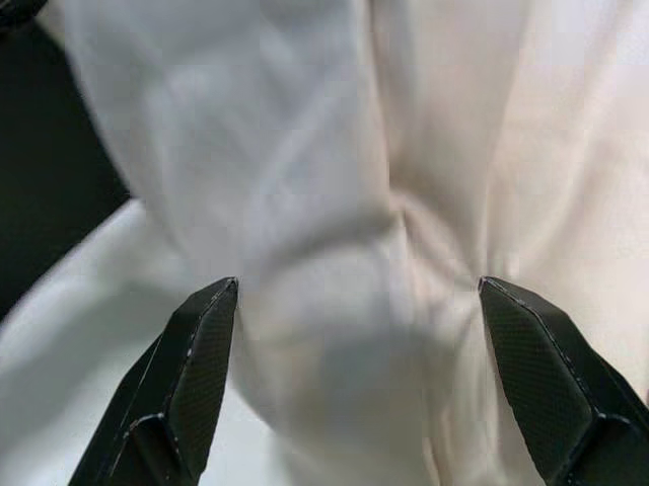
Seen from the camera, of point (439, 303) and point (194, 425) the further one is point (439, 303).
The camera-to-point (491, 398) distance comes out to 11 centimeters.
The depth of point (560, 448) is 7 centimeters.
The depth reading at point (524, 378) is 9 centimeters.
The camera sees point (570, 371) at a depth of 7 centimeters.
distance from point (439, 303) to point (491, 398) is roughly 3 centimeters
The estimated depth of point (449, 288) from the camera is 11 centimeters.
